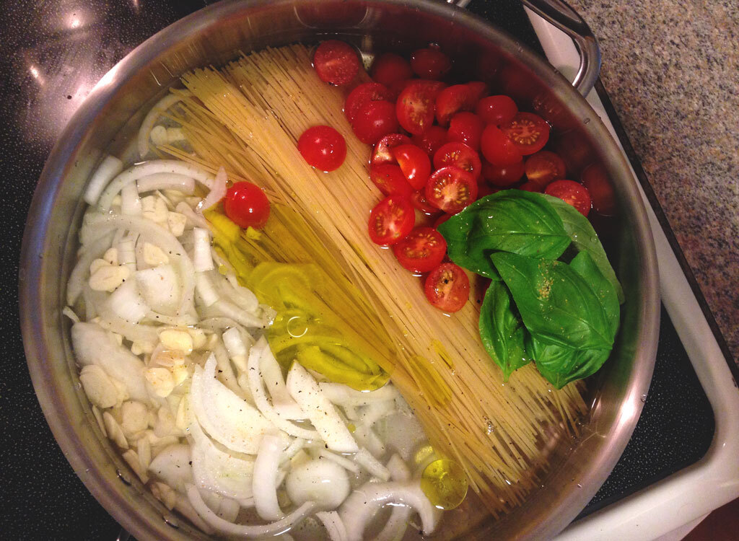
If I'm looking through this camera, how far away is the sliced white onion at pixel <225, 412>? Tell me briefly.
The sliced white onion at pixel <225, 412> lies at roughly 33.4cm from the camera.

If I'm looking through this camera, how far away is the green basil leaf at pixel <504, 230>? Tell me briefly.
The green basil leaf at pixel <504, 230> lies at roughly 30.7cm from the camera.

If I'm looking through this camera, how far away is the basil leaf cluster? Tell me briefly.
The basil leaf cluster lies at roughly 30.4cm from the camera.

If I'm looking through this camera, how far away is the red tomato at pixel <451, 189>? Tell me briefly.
The red tomato at pixel <451, 189> lies at roughly 33.3cm from the camera.

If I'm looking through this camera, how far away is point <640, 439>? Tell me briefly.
Point <640, 439> lies at roughly 35.2cm from the camera.

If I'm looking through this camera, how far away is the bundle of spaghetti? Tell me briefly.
The bundle of spaghetti lies at roughly 34.0cm from the camera.

